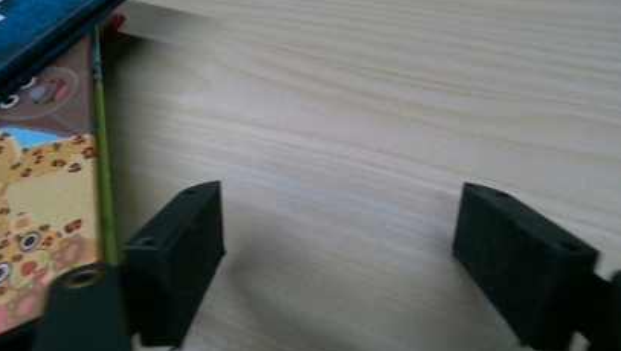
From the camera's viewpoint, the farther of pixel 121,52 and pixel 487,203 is pixel 121,52.
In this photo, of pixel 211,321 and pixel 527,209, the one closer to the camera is pixel 527,209.
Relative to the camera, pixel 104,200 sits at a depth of 3.6 inches.
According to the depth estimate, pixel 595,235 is 4.1 inches from the camera.
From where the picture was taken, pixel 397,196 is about 4.5 inches away.
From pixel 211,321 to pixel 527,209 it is 3.5 inches.
